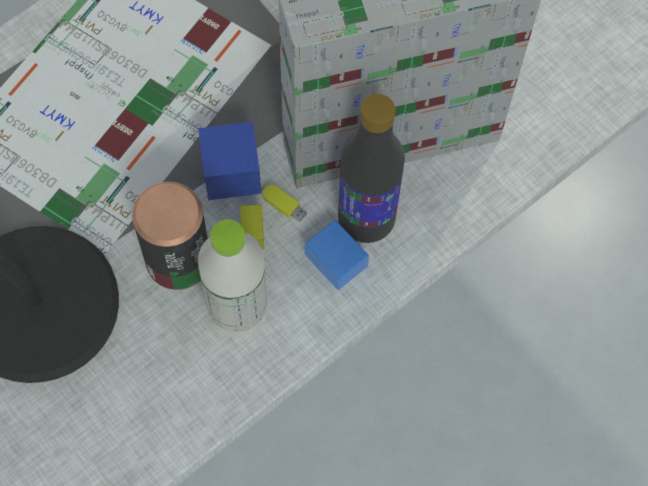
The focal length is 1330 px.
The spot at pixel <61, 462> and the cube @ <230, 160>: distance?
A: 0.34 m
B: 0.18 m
A
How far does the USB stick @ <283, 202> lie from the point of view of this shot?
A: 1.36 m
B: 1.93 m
A
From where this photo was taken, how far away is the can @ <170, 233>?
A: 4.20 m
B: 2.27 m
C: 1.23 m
C
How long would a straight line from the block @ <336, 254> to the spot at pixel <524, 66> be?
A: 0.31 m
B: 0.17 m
A
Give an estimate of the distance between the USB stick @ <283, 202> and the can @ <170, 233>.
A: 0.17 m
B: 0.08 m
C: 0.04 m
A
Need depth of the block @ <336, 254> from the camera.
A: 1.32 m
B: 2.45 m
A
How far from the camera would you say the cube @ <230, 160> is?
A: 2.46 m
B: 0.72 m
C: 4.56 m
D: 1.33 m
D
